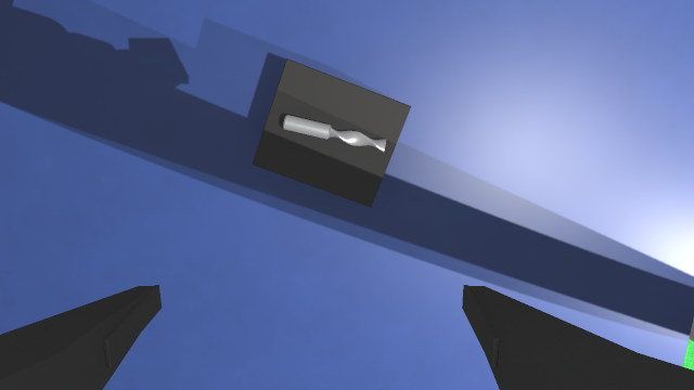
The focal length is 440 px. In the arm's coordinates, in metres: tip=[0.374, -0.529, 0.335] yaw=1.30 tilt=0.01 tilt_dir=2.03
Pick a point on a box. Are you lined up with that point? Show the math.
Box: at (331, 154)
Going straight down, the gripper lands at: (336, 148)
Gap right in the image: about -0.005 m
Gap up in the image: about -0.005 m
Image right, in the arm's axes = (cos(yaw), sin(yaw)) = (cos(1.30), sin(1.30)) = (0.267, 0.964)
Image up, in the arm's axes = (-sin(yaw), cos(yaw)) = (-0.964, 0.267)
Move = gap right * image right + gap up * image up = -0.005 * (0.267, 0.964) + (-0.005) * (-0.964, 0.267) = (0.003, -0.006) m
New position = tip + move = (0.374, -0.529) + (0.003, -0.006) = (0.377, -0.535) m
Length of the move = sqrt(0.003^2 + (-0.006)^2) = 0.007 m
Lined up (within 0.02 m)? 0.007 < 0.02, so yes
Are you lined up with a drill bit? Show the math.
Drill bit: at (330, 132)
Going straight down, the gripper lands at: (336, 148)
Gap right in the image: about -0.005 m
Gap up in the image: about 0.014 m
Image right, in the arm's axes = (cos(yaw), sin(yaw)) = (cos(1.30), sin(1.30)) = (0.267, 0.964)
Image up, in the arm's axes = (-sin(yaw), cos(yaw)) = (-0.964, 0.267)
Move = gap right * image right + gap up * image up = -0.005 * (0.267, 0.964) + 0.014 * (-0.964, 0.267) = (-0.015, -0.001) m
New position = tip + move = (0.374, -0.529) + (-0.015, -0.001) = (0.359, -0.530) m
Length of the move = sqrt((-0.015)^2 + (-0.001)^2) = 0.015 m
Lined up (within 0.02 m)? 0.015 < 0.02, so yes
